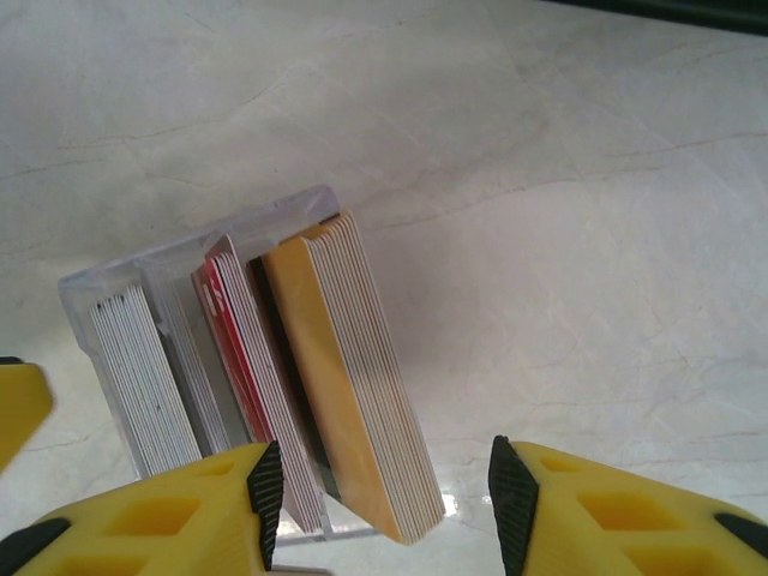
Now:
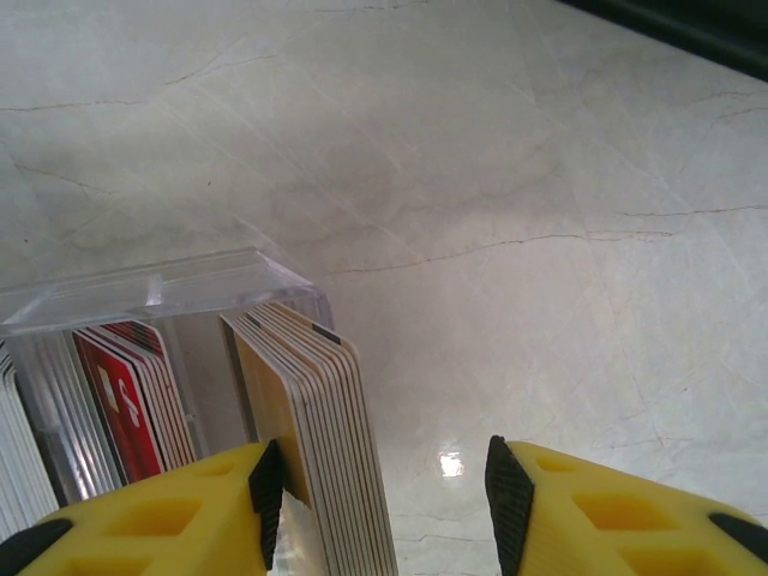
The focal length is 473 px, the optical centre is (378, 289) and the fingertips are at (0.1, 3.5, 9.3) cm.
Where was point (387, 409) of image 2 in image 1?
[427, 340]
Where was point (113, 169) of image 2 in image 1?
[209, 168]
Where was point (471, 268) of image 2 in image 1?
[483, 214]
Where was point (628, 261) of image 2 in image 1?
[621, 195]
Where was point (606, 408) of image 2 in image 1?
[625, 331]
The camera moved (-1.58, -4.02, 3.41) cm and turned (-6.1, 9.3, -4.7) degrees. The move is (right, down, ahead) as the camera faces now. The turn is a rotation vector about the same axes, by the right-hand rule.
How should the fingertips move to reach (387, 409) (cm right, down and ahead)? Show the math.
In image 1: (427, 340)
Lens distortion: small
With the camera's turn undone = (427, 340) rotated by (6.1, -9.3, 4.7) degrees = (348, 290)
Shift in y = 290 - 409 = -119 px
Pixels from centre = 290 - 289 = 1 px
Depth = (focal length * move down - pixels from centre * move ahead) / shift = (473 * (-4.02) - 1 * 3.41) / (-119) = (-1901.46 - 3.41) / (-119) = -1904.87 / (-119) = 16.0 cm
Right of the camera = (x - centre x) * depth / focal length = (387 - 378) * 16.0 / 473 = 0.3 cm
Down from the camera = (y - centre y) * depth / focal length = (409 - 289) * 16.0 / 473 = 4.1 cm
From the fingertips = (right, down, depth) - fingertips = (0.3, 4.1, 16.0) - (0.1, 3.5, 9.3) = (0.2, 0.6, 6.7) cm
If I closed now, would that point be between the fingertips? no
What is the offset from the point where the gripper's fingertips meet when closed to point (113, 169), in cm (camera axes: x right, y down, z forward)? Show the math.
In image 1: (209, 168)
Lens distortion: small
With the camera's turn undone = (209, 168) rotated by (6.1, -9.3, 4.7) degrees = (122, 82)
Shift in y = 82 - 169 = -87 px
Pixels from centre = 82 - 289 = -207 px
Depth = (focal length * move down - pixels from centre * move ahead) / shift = (473 * (-4.02) - (-207) * 3.41) / (-87) = (-1901.46 - (-705.87)) / (-87) = -1195.59 / (-87) = 13.7 cm
Right of the camera = (x - centre x) * depth / focal length = (113 - 378) * 13.7 / 473 = -7.7 cm
Down from the camera = (y - centre y) * depth / focal length = (169 - 289) * 13.7 / 473 = -3.5 cm
From the fingertips = (right, down, depth) - fingertips = (-7.7, -3.5, 13.7) - (0.1, 3.5, 9.3) = (-7.8, -7.0, 4.4) cm
If I closed now, would that point be between the fingertips? no
